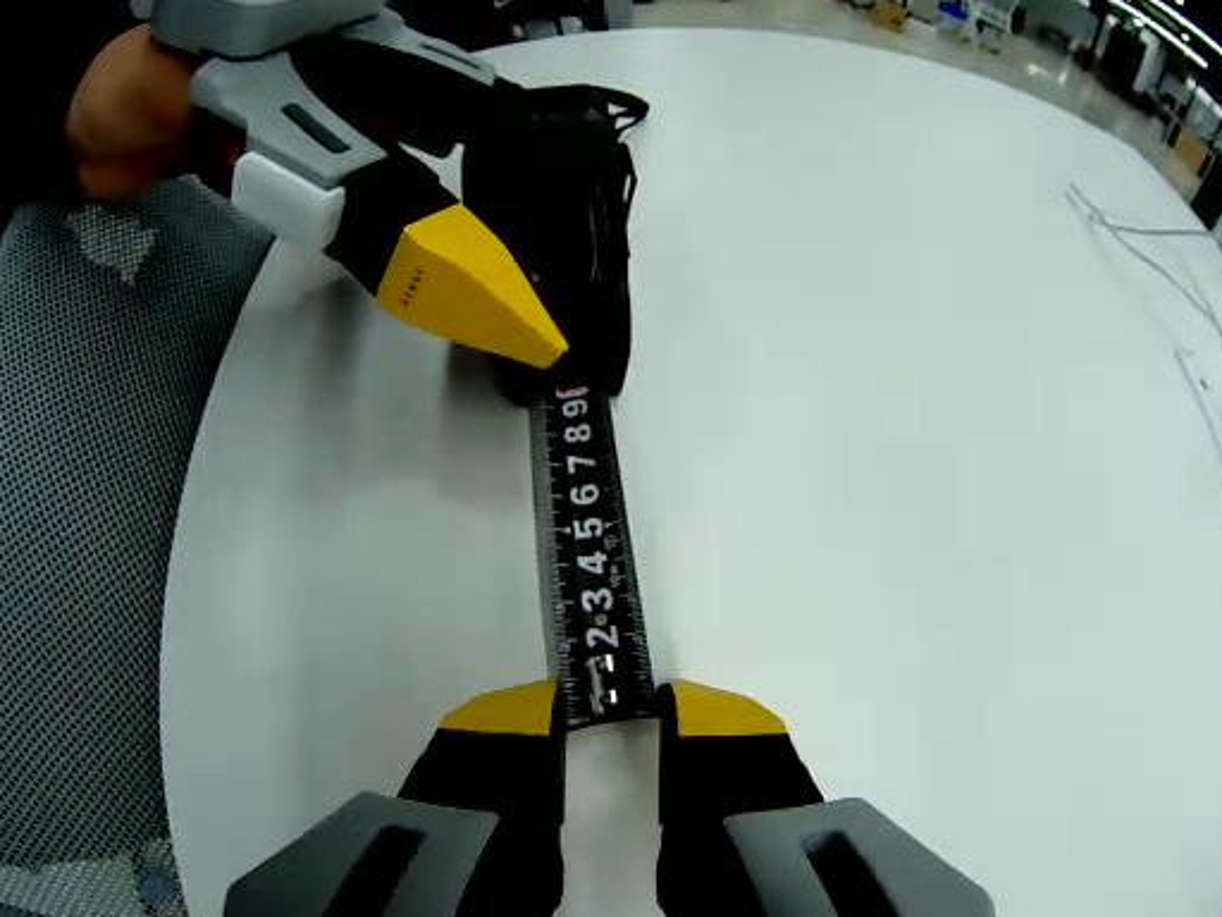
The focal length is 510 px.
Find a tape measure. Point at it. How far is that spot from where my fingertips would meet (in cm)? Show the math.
Where the fingertips would meet: at (627, 662), depth ≈ 12.5 cm
Tape measure: at (605, 681), depth ≈ 10.6 cm
Forward = object depth - fingertip depth = 10.6 - 12.5 = -1.9 cm
Right of the fingertips ≈ -0.6 cm
Down from the fingertips ≈ -0.5 cm
Total distance = √(forward² + right² + down²) = √((-1.9)² + (-0.6)² + (-0.5)²) = 2.1 cm
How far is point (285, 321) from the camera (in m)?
0.205
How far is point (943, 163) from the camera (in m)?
0.238
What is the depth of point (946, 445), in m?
0.152
